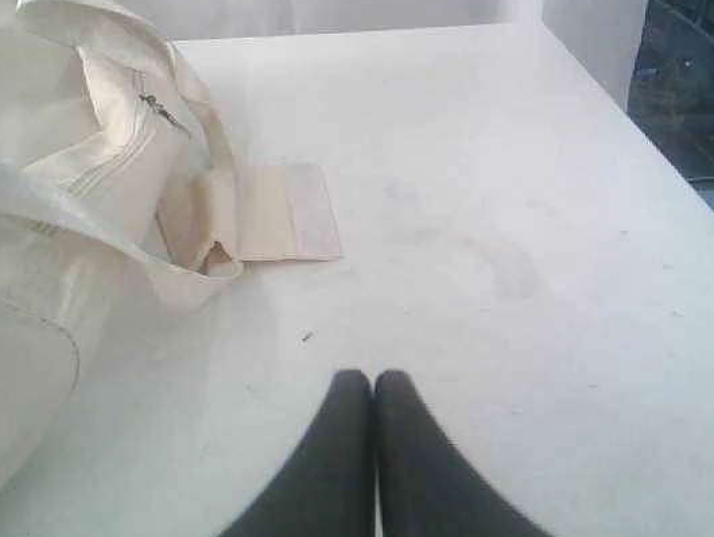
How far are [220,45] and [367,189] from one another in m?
0.320

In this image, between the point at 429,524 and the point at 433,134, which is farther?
the point at 433,134

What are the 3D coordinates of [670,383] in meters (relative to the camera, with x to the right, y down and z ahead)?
(0.152, 0.056, 0.327)

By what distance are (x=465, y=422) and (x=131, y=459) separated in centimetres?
15.0

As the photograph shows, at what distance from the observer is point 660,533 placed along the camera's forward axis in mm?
268

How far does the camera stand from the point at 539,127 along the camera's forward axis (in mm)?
537

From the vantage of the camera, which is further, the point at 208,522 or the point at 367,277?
the point at 367,277

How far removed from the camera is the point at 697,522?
0.271m

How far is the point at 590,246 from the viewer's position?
41.3 cm

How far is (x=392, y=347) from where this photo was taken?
34.7cm

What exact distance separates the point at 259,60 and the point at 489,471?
1.613ft

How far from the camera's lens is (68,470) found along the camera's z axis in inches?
11.48

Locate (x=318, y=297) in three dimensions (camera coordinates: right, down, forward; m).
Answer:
(-0.022, 0.016, 0.377)

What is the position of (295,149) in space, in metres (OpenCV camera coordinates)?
(-0.048, -0.092, 0.512)

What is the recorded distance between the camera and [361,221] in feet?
1.430

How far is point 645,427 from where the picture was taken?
1.009ft

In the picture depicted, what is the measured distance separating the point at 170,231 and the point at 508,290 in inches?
8.41

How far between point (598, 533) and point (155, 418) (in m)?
0.197

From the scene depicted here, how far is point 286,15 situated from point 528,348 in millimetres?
543

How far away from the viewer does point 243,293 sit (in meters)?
0.380

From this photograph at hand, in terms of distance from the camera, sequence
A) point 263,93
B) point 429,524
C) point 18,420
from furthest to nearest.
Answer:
point 263,93 → point 18,420 → point 429,524

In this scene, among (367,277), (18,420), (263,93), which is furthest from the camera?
(263,93)

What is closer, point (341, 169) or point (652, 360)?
point (652, 360)
